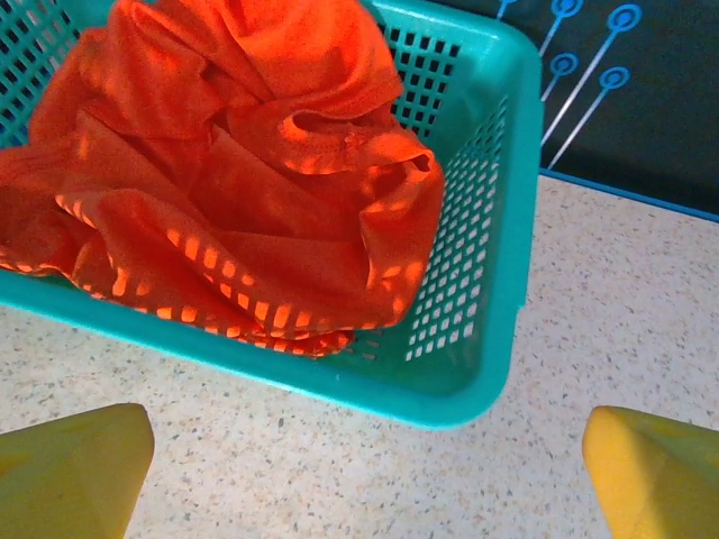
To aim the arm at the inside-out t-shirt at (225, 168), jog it 9.2cm to the left and 0.3cm up.
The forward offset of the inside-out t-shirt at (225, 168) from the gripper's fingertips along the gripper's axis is 21.0cm.
